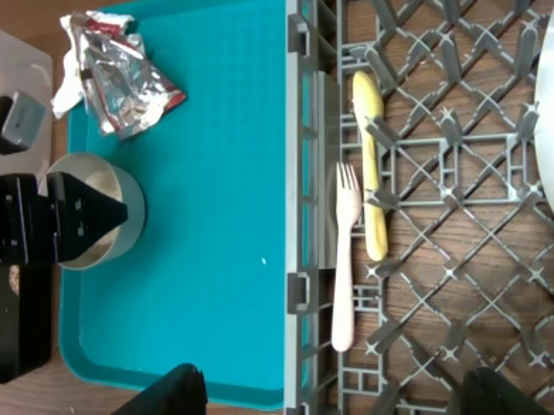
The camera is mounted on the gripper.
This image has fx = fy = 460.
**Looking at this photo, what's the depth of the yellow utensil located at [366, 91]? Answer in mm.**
378 millimetres

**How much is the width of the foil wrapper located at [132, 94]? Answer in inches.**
2.9 inches

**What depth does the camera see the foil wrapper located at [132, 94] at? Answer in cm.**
46.9 centimetres

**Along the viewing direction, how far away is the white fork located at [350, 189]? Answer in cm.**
38.4 centimetres

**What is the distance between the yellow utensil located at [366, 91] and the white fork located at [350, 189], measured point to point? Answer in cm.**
8.1 centimetres

